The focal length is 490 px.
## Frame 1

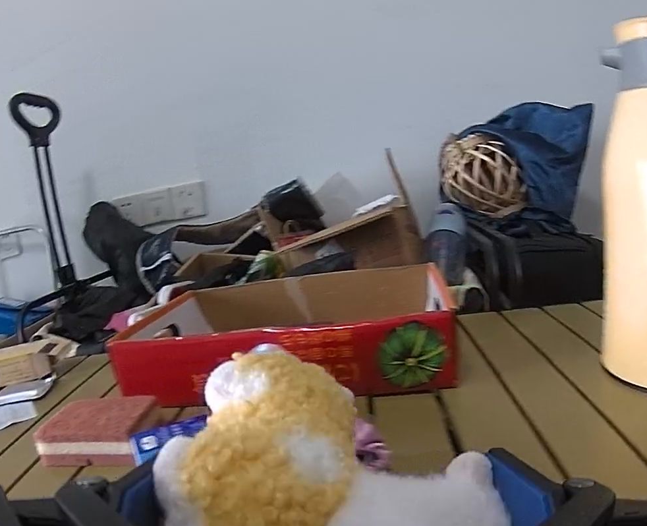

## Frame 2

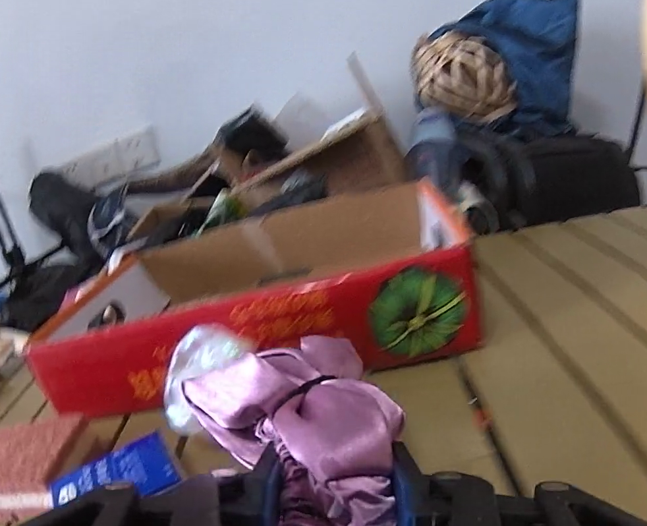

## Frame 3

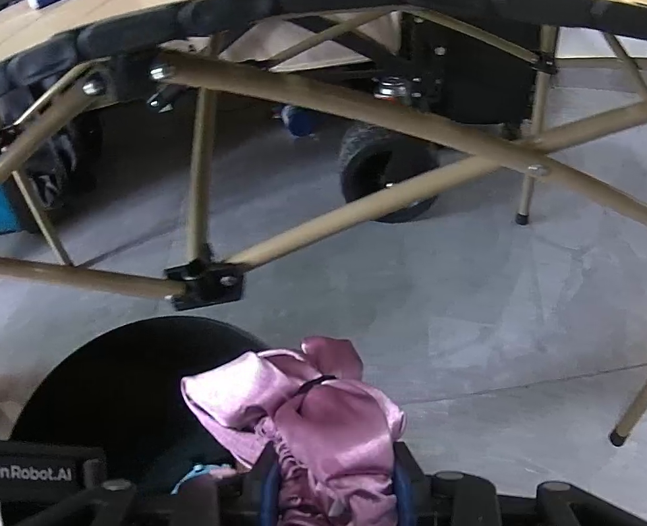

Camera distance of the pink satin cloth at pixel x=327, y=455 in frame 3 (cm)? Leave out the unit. 11.6
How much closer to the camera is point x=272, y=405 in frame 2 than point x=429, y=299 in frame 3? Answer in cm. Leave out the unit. 56.4
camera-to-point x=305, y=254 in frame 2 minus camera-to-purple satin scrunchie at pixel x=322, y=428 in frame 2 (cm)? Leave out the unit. 39.6
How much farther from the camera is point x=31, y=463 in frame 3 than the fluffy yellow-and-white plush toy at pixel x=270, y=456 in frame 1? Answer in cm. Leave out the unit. 3.2
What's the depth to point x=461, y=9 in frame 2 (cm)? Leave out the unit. 96.3
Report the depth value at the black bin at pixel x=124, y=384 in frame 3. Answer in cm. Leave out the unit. 36.8
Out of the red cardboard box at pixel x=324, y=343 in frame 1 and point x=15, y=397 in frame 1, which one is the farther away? point x=15, y=397 in frame 1
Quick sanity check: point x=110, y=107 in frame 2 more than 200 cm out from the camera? No.
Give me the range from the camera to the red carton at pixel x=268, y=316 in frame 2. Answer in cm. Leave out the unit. 29.4
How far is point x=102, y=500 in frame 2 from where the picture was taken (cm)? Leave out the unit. 7.5
